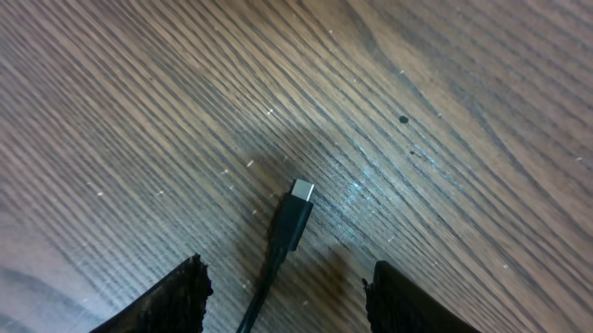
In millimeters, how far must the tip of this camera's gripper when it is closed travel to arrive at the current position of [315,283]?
30

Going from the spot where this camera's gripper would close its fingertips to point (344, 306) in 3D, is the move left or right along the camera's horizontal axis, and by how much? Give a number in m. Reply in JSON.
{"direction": "right", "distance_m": 0.020}

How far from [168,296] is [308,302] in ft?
0.220

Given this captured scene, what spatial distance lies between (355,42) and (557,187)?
10.6 cm

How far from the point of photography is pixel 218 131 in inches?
4.90

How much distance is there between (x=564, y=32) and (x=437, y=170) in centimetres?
8.5

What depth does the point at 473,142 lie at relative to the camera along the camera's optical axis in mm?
127

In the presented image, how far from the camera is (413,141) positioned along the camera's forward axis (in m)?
0.126

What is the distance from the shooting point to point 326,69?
0.128 meters

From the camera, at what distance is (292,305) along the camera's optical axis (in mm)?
120

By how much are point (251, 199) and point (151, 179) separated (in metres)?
0.042

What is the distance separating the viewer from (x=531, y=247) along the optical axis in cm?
12.4

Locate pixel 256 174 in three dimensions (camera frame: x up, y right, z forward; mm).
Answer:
(-4, -16, 123)

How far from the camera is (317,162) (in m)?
0.124

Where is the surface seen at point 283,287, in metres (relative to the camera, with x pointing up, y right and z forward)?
(-0.049, -0.004, 0.120)

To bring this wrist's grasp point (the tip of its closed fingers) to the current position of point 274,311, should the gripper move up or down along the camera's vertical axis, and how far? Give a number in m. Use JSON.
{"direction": "down", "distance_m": 0.024}

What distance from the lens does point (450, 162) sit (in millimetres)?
126

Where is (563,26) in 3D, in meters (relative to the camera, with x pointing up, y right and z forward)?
(0.061, 0.119, 0.132)

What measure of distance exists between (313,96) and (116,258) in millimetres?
104

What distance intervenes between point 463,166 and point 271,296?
0.096 m

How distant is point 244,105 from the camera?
12.6 cm

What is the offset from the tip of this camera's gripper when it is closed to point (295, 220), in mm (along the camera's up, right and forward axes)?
(13, 1, 24)
